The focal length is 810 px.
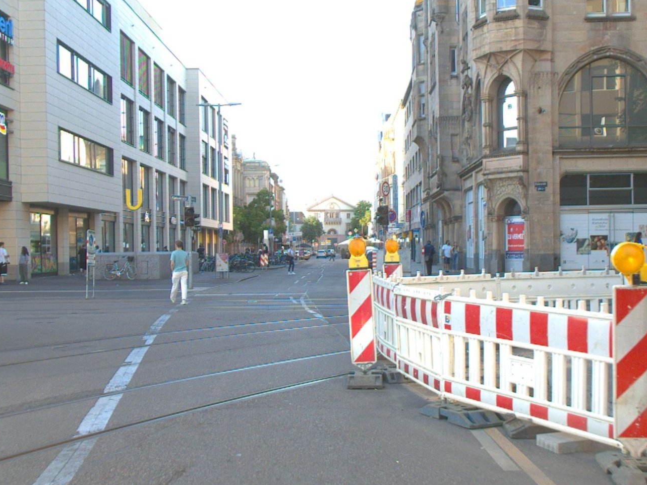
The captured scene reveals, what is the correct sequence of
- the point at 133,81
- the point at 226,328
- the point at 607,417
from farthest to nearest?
the point at 133,81 → the point at 226,328 → the point at 607,417

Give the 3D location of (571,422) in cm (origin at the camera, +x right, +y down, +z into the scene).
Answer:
(189, 131, 616)

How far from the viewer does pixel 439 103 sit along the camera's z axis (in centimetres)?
4630

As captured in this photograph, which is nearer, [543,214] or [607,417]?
[607,417]

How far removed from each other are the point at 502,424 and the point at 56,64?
39.9 metres

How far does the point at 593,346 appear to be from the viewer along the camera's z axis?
5978mm

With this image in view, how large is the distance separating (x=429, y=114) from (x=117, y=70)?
20.4m

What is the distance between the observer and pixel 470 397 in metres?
7.32

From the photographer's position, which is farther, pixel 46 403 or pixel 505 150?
pixel 505 150

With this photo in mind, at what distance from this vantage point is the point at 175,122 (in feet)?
256

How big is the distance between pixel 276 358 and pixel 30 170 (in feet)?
109

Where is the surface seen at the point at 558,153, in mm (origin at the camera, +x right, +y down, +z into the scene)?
(10080, -3659, 34848)

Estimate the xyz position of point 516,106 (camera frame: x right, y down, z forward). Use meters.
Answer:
(8.26, -5.54, 34.73)

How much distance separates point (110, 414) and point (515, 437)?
3668 millimetres

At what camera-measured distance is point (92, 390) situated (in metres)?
8.89

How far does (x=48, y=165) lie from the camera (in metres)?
41.0

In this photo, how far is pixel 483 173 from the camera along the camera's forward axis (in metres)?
35.8

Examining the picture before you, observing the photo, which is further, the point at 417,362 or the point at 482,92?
the point at 482,92

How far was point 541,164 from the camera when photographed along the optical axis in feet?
113

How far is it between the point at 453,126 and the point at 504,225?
11312 mm

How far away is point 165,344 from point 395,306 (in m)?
4.49

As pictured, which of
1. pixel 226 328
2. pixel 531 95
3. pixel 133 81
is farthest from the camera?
pixel 133 81

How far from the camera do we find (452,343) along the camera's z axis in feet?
24.4
